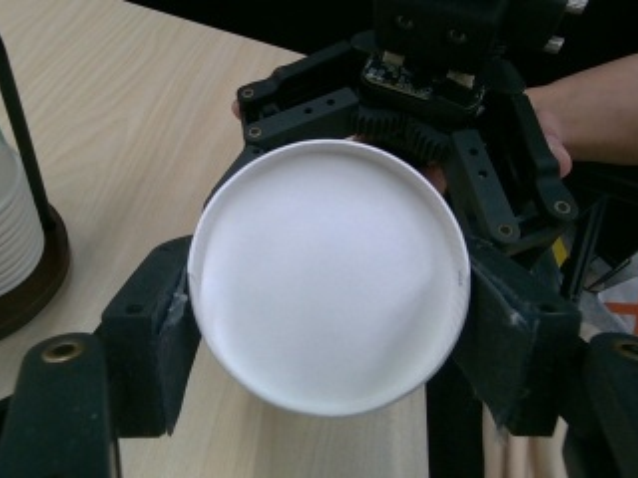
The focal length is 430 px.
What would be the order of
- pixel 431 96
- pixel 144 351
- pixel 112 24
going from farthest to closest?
pixel 112 24, pixel 431 96, pixel 144 351

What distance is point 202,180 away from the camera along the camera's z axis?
30.3 cm

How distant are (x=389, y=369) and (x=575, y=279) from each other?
1428mm

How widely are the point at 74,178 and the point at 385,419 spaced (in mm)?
241

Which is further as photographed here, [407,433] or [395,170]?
[407,433]

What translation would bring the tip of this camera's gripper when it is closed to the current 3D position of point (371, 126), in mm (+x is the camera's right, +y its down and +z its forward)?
(22, -54, 69)

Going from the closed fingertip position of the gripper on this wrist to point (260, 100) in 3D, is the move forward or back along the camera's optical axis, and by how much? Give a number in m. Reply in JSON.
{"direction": "forward", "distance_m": 0.069}

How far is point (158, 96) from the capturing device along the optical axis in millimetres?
352

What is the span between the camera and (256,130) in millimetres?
173

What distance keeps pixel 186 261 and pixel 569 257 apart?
146.4 centimetres

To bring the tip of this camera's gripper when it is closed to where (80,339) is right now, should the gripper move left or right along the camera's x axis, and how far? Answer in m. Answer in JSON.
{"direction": "left", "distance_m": 0.036}

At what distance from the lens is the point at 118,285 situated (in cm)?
23.2

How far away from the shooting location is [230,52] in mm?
431

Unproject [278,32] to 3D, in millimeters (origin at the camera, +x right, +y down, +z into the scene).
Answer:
(-52, -258, 537)

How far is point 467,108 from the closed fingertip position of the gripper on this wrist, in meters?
0.10

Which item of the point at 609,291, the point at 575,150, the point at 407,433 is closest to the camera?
the point at 407,433

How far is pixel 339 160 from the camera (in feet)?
0.27

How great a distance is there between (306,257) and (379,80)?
118 mm

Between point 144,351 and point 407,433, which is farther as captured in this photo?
point 407,433

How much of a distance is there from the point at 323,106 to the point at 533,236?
0.09 metres

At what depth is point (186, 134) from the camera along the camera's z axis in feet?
1.09

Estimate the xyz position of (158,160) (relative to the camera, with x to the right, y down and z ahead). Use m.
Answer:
(-0.117, -0.057, 0.304)

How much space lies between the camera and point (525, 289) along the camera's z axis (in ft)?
0.24

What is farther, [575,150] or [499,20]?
[575,150]

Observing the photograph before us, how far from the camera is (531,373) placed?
0.07 metres

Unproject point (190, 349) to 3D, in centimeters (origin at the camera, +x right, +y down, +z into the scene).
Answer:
(-2.6, 2.2, 8.3)
